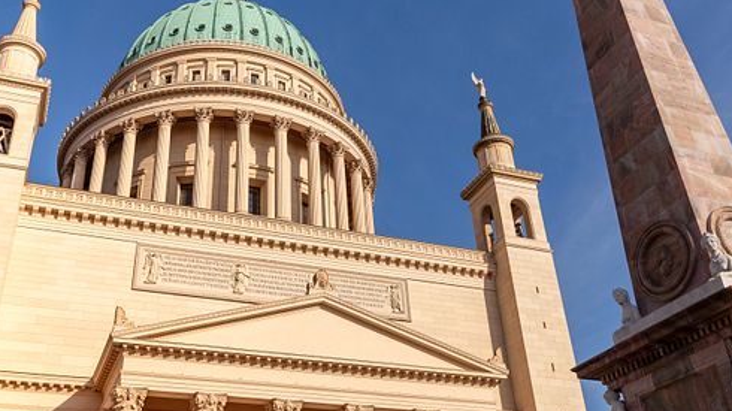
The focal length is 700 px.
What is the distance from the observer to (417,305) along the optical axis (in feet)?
98.8

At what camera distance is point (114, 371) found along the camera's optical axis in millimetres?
20527

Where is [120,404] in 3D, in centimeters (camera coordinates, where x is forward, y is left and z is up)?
(1920, 703, -569)

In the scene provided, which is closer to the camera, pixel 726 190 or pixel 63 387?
pixel 726 190

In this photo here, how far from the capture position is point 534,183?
3579 cm

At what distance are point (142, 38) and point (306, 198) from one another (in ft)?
63.1

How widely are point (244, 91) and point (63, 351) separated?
23.1 m

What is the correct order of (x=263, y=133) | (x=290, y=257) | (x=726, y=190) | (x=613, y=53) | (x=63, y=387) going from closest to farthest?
(x=726, y=190)
(x=613, y=53)
(x=63, y=387)
(x=290, y=257)
(x=263, y=133)

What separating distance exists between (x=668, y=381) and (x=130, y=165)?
117ft

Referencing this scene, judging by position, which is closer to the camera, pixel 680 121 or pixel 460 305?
pixel 680 121

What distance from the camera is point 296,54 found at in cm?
5105

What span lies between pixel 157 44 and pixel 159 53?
2570mm

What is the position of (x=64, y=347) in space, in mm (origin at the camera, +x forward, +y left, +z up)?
(23101, 10394, -4894)

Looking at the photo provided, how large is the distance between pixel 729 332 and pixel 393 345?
16.7m

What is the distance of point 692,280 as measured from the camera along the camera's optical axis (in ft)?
28.3

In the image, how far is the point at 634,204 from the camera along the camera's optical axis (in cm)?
1011

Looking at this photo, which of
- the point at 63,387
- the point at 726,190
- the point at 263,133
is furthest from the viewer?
the point at 263,133

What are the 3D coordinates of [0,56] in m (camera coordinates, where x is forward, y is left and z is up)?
(27.95, 15.08, 6.18)

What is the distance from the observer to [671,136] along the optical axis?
386 inches

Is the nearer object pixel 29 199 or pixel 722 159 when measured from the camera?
pixel 722 159

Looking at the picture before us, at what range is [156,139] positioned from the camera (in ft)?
139

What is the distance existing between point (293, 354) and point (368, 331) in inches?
132

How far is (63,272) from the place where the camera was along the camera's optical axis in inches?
970
